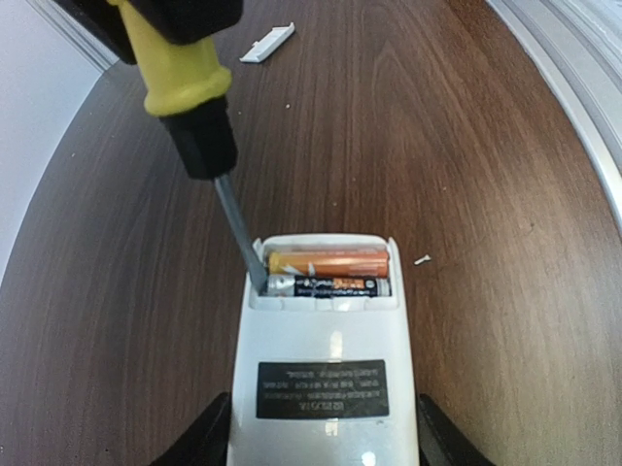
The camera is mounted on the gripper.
The camera depth at the point at (383, 45) is 191 millimeters.
The point at (521, 398) has a depth from the camera of 87 millimeters.
The z-distance from the camera to the point at (194, 428) is 71 millimeters.
The range from the camera to the point at (77, 386) is 176 millimeters.
From the camera's viewpoint, the farther of the point at (521, 108) and the point at (216, 431) is the point at (521, 108).
